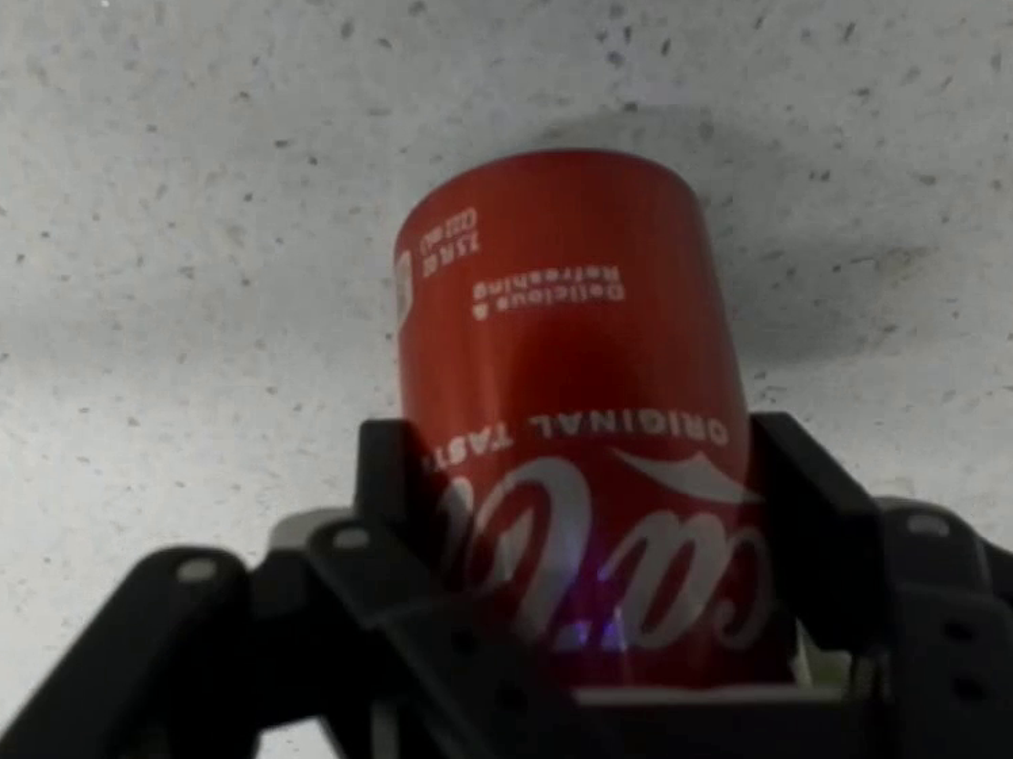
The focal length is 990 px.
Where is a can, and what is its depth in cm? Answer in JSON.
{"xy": [562, 307], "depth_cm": 15.0}
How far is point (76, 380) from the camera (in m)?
0.224
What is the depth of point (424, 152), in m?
0.180
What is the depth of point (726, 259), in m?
0.197
